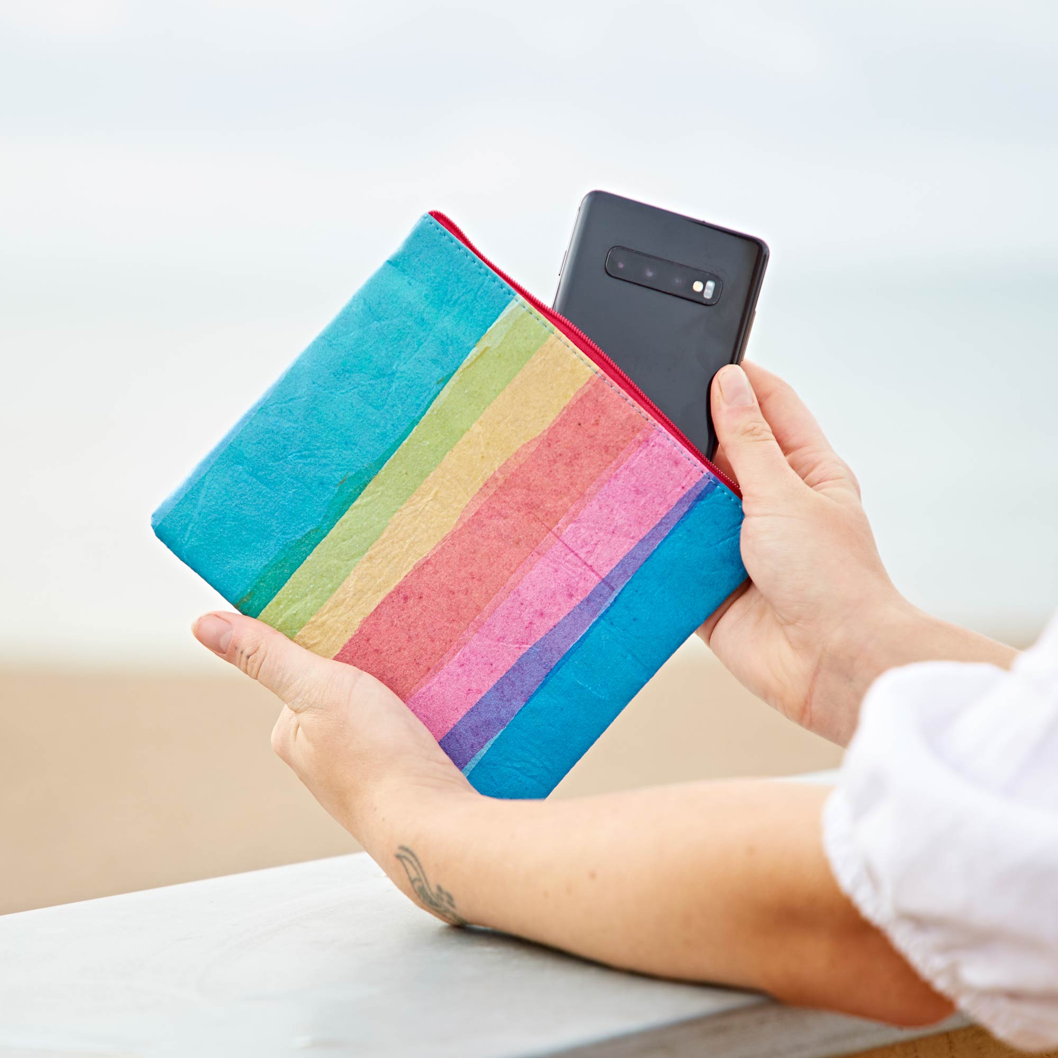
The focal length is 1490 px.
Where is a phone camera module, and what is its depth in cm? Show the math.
Pixel: (663, 275)
Edges: (606, 258), (719, 292)
Size in pixels = sqrt((719 - 606)^2 + (292 - 258)^2) = 118 px
Real size: about 4.5 cm
Depth = focal length * real size / size in pixels = 1490 * 4.5 / 118 = 56.8 cm
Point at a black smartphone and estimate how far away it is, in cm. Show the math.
Pixel: (662, 299)
Edges: (596, 191), (715, 447)
Size in pixels = sqrt((715 - 596)^2 + (447 - 191)^2) = 282 px
Real size: about 10.6 cm
Depth = focal length * real size / size in pixels = 1490 * 10.6 / 282 = 56.0 cm
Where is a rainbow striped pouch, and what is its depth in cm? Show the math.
Pixel: (465, 514)
Edges: (275, 383), (668, 654)
Size in pixels = sqrt((668 - 275)^2 + (654 - 383)^2) = 477 px
Real size: about 16.5 cm
Depth = focal length * real size / size in pixels = 1490 * 16.5 / 477 = 51.5 cm
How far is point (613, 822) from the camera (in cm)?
39.6
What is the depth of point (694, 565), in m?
0.531
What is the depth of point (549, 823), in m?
0.409
